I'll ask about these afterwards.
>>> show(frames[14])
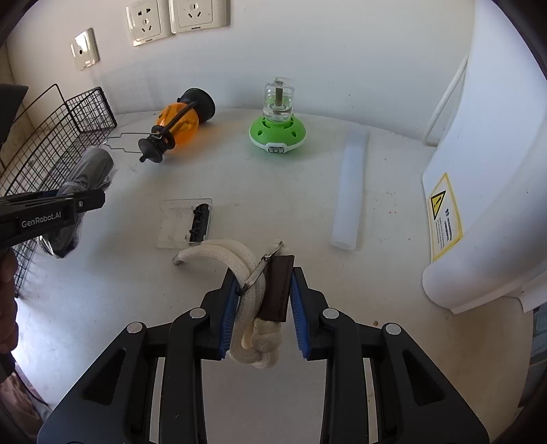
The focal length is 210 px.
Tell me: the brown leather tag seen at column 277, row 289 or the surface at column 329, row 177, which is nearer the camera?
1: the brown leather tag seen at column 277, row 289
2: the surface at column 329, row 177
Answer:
1: the brown leather tag seen at column 277, row 289
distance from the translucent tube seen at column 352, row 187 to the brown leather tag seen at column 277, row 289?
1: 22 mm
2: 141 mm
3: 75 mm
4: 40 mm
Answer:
2: 141 mm
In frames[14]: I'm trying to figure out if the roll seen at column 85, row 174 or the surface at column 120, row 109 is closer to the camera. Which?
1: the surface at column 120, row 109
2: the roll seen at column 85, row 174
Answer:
2: the roll seen at column 85, row 174
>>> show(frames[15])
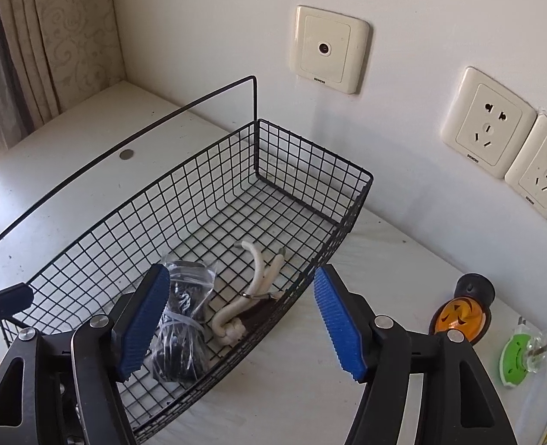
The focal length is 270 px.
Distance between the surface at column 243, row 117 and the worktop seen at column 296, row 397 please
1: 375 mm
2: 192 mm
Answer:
1: 375 mm
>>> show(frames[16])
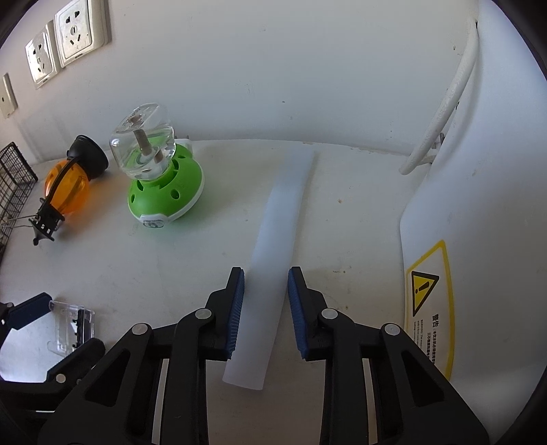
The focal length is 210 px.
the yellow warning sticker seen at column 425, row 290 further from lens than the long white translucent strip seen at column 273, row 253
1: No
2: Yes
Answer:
1: No
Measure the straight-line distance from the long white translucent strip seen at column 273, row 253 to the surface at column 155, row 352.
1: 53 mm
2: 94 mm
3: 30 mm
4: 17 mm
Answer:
2: 94 mm
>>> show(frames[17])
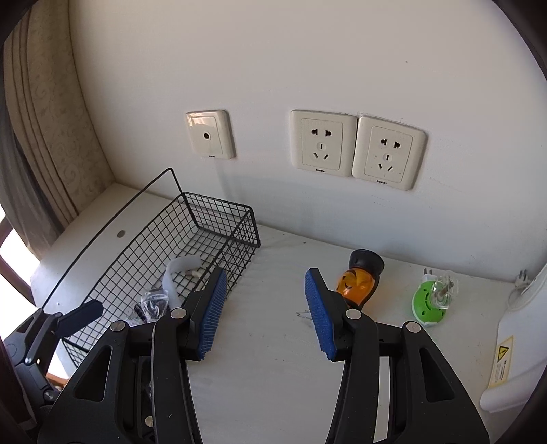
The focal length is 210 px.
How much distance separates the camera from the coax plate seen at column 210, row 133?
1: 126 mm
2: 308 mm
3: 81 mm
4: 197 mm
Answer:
2: 308 mm
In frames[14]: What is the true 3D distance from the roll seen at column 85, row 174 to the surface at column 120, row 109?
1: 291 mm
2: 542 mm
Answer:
1: 291 mm
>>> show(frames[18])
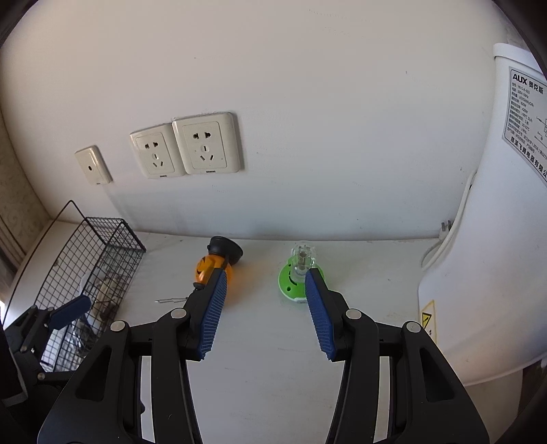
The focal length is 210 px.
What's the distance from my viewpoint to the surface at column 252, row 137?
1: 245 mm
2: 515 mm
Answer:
1: 245 mm
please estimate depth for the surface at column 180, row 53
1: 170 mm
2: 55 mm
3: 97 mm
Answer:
1: 170 mm
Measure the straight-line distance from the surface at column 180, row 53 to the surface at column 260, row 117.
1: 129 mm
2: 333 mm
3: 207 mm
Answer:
1: 129 mm
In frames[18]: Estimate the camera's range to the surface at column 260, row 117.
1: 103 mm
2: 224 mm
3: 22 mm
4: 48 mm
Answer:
2: 224 mm
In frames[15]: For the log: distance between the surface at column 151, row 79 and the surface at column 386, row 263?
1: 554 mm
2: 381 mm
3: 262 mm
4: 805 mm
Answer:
1: 554 mm
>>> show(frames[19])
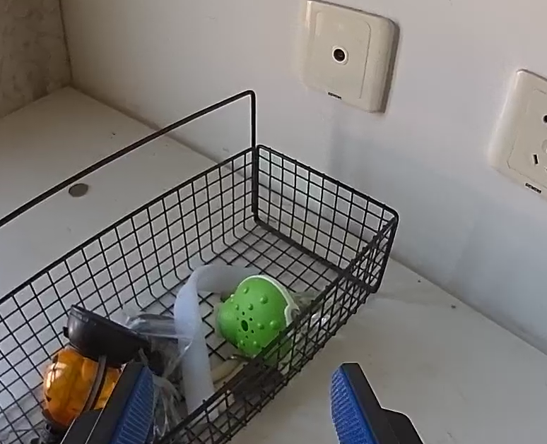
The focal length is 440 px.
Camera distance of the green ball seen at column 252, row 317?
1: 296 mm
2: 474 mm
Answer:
1: 296 mm
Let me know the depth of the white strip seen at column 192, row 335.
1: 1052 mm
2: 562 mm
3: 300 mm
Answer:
3: 300 mm
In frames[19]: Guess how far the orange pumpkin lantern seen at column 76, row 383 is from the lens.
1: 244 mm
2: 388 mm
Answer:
1: 244 mm
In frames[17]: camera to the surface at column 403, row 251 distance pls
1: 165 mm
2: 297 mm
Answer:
2: 297 mm
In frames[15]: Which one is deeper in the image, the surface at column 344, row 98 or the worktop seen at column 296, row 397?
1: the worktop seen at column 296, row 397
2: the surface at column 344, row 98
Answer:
2: the surface at column 344, row 98
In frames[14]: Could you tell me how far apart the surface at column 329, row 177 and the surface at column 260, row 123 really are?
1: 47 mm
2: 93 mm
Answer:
2: 93 mm
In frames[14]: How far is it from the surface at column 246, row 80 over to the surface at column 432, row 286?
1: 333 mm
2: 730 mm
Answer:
1: 333 mm
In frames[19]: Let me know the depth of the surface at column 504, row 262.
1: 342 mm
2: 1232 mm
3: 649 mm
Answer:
1: 342 mm
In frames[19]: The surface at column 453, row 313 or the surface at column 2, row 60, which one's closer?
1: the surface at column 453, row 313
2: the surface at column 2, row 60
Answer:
1: the surface at column 453, row 313
